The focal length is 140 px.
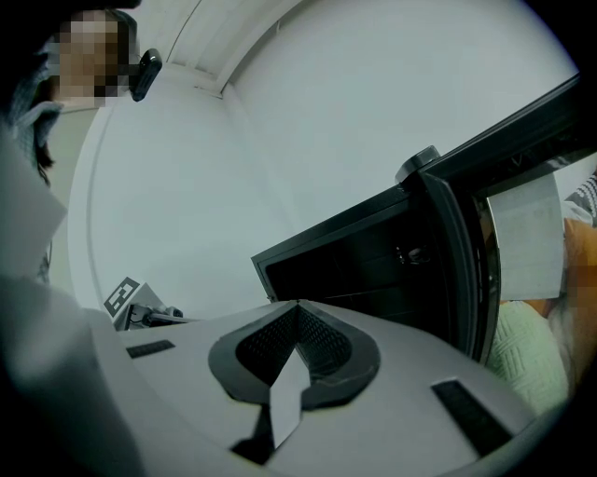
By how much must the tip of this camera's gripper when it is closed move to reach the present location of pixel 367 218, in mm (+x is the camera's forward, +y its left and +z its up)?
(59, -93, 74)

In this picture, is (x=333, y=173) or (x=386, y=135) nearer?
(x=386, y=135)

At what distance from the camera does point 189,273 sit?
474 millimetres

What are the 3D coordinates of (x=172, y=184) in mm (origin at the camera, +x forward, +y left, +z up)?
(522, 609, 243)

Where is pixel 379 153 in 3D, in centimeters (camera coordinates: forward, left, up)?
(49.6, -33.5, 34.4)

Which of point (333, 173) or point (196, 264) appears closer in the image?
point (196, 264)

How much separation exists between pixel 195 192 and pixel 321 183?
0.637 metres

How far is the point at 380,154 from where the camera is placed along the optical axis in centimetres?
49.5

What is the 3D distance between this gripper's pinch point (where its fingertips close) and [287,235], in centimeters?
75.9

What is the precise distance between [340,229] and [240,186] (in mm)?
806

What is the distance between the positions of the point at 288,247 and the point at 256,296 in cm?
50.6

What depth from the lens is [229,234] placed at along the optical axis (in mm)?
664

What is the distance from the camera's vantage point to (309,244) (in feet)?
0.733

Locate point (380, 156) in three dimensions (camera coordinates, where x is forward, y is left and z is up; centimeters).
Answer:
(49.8, -33.8, 33.2)

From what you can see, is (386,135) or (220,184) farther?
(220,184)

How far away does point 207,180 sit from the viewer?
26.31 inches

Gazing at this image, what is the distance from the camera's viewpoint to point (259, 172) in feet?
2.957

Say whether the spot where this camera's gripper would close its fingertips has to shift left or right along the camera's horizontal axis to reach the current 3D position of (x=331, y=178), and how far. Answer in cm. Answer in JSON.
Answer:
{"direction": "right", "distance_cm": 16.3}

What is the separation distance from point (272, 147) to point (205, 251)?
717 millimetres

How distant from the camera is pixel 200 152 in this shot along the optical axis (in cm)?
68.3

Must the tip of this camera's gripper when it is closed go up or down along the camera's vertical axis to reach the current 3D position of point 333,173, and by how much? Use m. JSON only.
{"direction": "up", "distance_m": 0.348}

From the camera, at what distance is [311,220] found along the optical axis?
0.753 m

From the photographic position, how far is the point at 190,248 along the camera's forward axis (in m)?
0.510

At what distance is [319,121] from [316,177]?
0.301 m

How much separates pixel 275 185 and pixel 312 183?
0.258 meters
